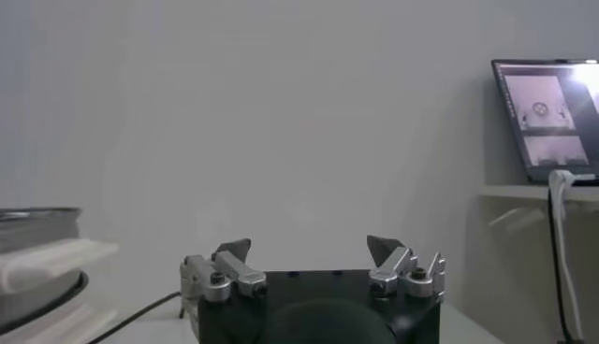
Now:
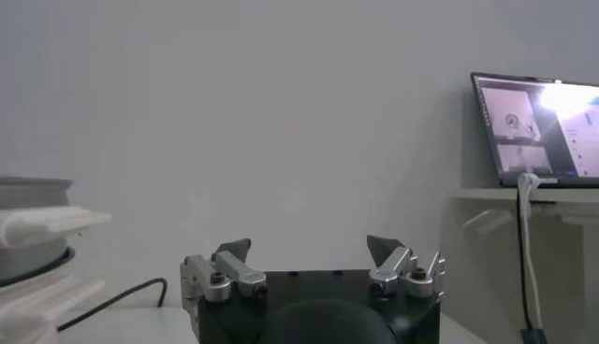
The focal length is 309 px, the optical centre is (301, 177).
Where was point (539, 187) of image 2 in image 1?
[574, 185]
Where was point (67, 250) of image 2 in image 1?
[81, 276]
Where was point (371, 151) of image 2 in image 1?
[387, 152]
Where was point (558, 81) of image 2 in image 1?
[590, 61]
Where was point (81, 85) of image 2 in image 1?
[93, 104]
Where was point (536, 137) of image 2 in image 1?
[569, 126]
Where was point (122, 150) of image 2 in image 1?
[136, 166]
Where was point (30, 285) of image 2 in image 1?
[40, 324]
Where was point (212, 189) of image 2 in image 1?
[226, 199]
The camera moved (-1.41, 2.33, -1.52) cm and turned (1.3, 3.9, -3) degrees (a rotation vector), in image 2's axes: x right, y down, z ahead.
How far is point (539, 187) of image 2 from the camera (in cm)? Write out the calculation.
In image 1: (574, 185)
Lens distortion: small
Without the rotation = (574, 185) rotated by (-1.3, -3.9, 3) degrees = (538, 204)
Shift in y = 204 - 187 = 17 px
Pixels from centre = 204 - 177 = 27 px
Depth = (focal length * move down - pixels from centre * move ahead) / shift = (309 * 2.33 - 27 * (-1.52)) / 17 = (719.97 - (-41.04)) / 17 = 761.01 / 17 = 44.8 cm
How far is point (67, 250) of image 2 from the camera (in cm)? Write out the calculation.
In image 1: (81, 276)
Lens distortion: small
Without the rotation = (81, 276) rotated by (-1.3, -3.9, 3) degrees = (40, 276)
Shift in x = 40 - 67 = -27 px
Pixels from centre = 40 - 301 = -261 px
Depth = (focal length * move right - pixels from centre * move ahead) / shift = (309 * (-1.41) - (-261) * (-1.52)) / (-27) = (-435.69 - 396.72) / (-27) = -832.41 / (-27) = 30.8 cm
